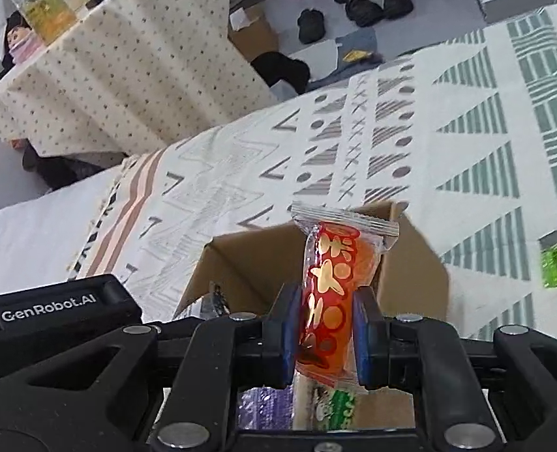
**Question:** Taking the point at (485,320) as the reference, how far behind it is the point at (462,114) in depth in inches?
**Answer:** 6.2 inches

**Question:** For this image, determine the depth of the red-orange packet at pixel (334,290). [inches]
**Answer:** 5.1 inches

**Question:** Can you tell me whether the point at (283,372) or the point at (540,251) is closer to the camera?
**Answer:** the point at (283,372)

**Question:** Could you work out the distance between the red-orange packet at pixel (334,290) and the point at (519,224) in inches?
**Answer:** 10.0 inches

**Question:** What's the camera depth reading for the point at (39,182) in inches?
**Answer:** 63.2 inches

